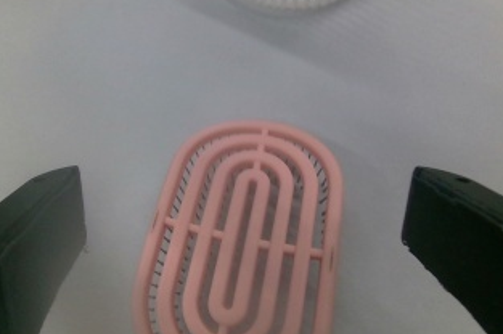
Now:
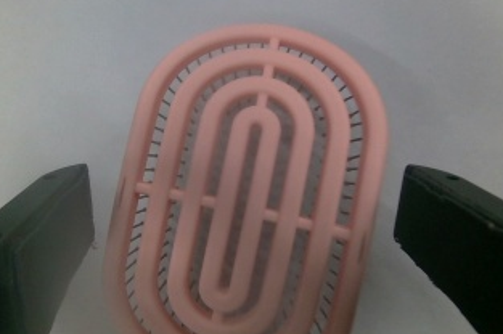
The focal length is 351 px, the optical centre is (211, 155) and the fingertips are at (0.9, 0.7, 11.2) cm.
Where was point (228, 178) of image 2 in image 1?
[232, 217]
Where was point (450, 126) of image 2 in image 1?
[401, 199]
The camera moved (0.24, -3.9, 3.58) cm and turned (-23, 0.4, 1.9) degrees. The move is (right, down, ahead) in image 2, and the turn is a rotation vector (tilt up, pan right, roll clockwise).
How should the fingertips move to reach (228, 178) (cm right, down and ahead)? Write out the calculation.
Match in image 1: (232, 217)
Lens distortion: small
Corrected for the turn = (232, 217) rotated by (23, -0.4, -1.9) degrees = (229, 73)
Parallax in y = 73 - 178 = -105 px
Pixels from centre = 73 - 155 = -82 px
Depth = (focal length * move down - pixels from centre * move ahead) / parallax = (351 * (-3.9) - (-82) * 3.58) / (-105) = (-1368.9 - (-293.56)) / (-105) = -1075.34 / (-105) = 10.2 cm
Right of the camera = (x - centre x) * depth / focal length = (228 - 211) * 10.2 / 351 = 0.5 cm
Down from the camera = (y - centre y) * depth / focal length = (178 - 155) * 10.2 / 351 = 0.7 cm
Offset = (right, down, depth) - fingertips = (0.5, 0.7, 10.2) - (0.9, 0.7, 11.2) = (-0.4, 0.0, -1.0) cm
Between the fingers? yes
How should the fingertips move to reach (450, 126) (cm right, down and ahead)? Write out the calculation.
Match in image 1: (401, 199)
Lens distortion: small
Corrected for the turn = (401, 199) rotated by (23, -0.4, -1.9) degrees = (403, 49)
Parallax in y = 49 - 126 = -77 px
Pixels from centre = 49 - 155 = -106 px
Depth = (focal length * move down - pixels from centre * move ahead) / parallax = (351 * (-3.9) - (-106) * 3.58) / (-77) = (-1368.9 - (-379.48)) / (-77) = -989.42 / (-77) = 12.8 cm
Right of the camera = (x - centre x) * depth / focal length = (450 - 211) * 12.8 / 351 = 8.7 cm
Down from the camera = (y - centre y) * depth / focal length = (126 - 155) * 12.8 / 351 = -1.1 cm
Offset = (right, down, depth) - fingertips = (8.7, -1.1, 12.8) - (0.9, 0.7, 11.2) = (7.8, -1.8, 1.6) cm
Between the fingers? no
